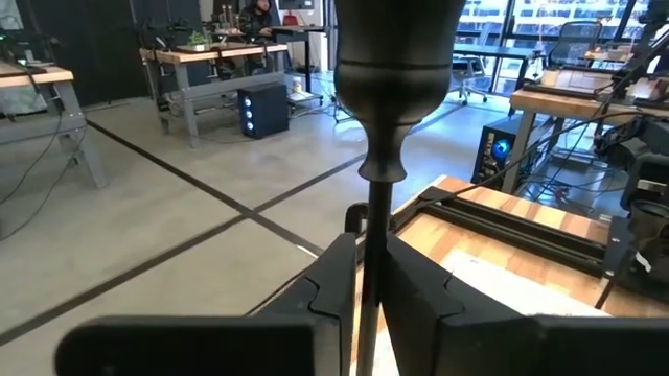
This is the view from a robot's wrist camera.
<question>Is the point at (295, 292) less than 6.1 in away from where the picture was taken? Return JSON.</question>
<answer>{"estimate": true}</answer>
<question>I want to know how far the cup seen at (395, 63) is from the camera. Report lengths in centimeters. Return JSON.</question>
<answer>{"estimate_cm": 7.8}</answer>
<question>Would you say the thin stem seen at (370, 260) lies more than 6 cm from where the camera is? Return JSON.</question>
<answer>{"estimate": true}</answer>
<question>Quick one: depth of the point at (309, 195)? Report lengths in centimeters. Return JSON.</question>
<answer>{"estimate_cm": 265.7}</answer>
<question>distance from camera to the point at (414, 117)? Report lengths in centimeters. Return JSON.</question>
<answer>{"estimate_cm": 8.6}</answer>
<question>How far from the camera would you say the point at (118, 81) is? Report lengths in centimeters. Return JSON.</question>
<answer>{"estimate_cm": 461.7}</answer>
